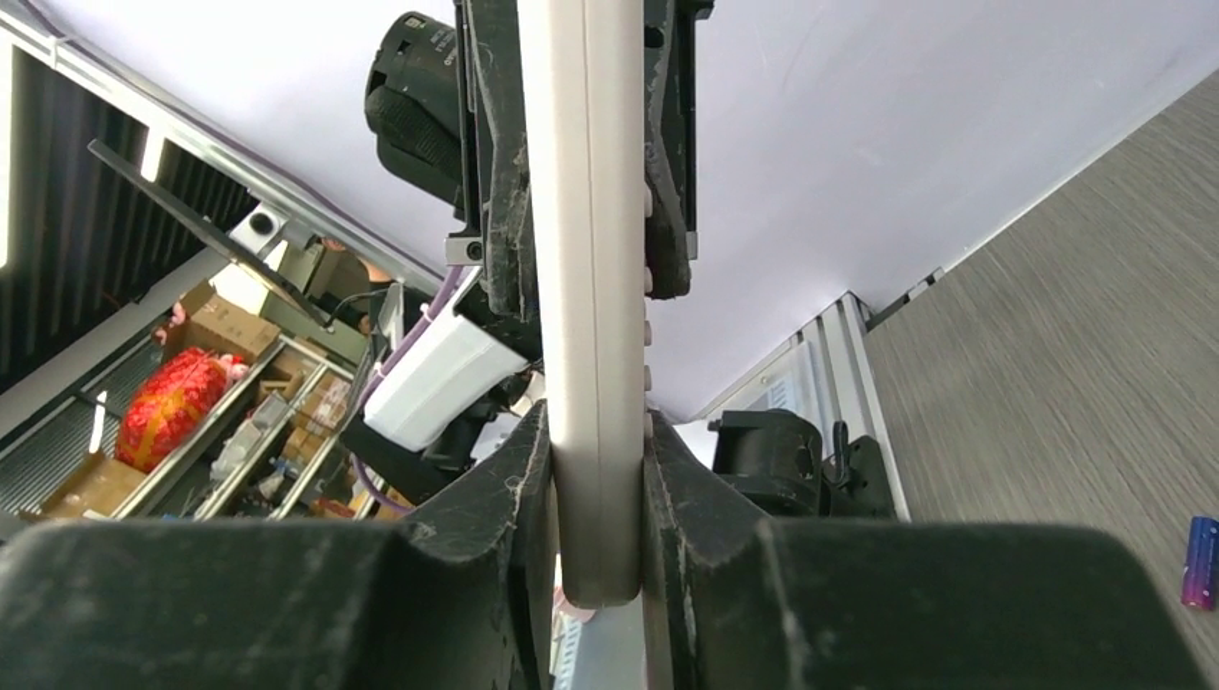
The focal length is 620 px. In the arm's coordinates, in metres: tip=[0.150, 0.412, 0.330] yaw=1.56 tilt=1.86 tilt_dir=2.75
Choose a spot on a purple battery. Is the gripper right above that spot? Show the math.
Purple battery: pixel (1190, 597)
Spot straight below the gripper: below the picture
Gap right in the picture ≈ 0.053 m
Gap up in the picture ≈ 0.089 m
Picture right, in the arm's axes = (cos(yaw), sin(yaw)) = (cos(1.56), sin(1.56)) = (0.011, 1.000)
Picture up, in the arm's axes = (-sin(yaw), cos(yaw)) = (-1.000, 0.011)
Move = gap right * picture right + gap up * picture up = 0.053 * (0.011, 1.000) + 0.089 * (-1.000, 0.011) = (-0.088, 0.054) m
Target = tip + move = (0.150, 0.412) + (-0.088, 0.054) = (0.062, 0.466) m
Distance to move = sqrt((-0.088)^2 + 0.054^2) = 0.103 m
Lined up (within 0.02 m)? 0.103 >= 0.02, so no
